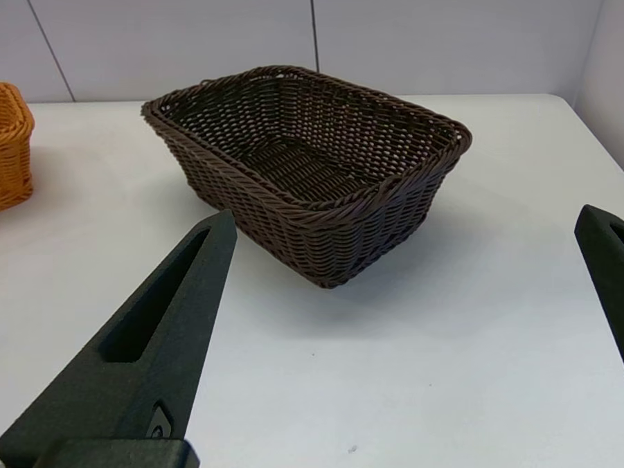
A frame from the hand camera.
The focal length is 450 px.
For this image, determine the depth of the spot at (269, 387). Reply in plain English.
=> I'd estimate 31.7 cm.
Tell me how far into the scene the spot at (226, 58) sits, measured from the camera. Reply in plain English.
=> Around 71.3 cm.
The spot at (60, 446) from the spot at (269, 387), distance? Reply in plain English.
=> About 26.4 cm.
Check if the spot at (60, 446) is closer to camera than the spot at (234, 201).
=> Yes
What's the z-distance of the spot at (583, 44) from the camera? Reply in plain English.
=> Roughly 62.7 cm.
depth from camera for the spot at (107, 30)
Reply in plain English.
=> Roughly 70.4 cm from the viewpoint.
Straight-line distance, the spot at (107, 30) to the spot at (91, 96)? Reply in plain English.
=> 12.4 cm or so.
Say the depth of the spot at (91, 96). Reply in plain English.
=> About 78.2 cm.
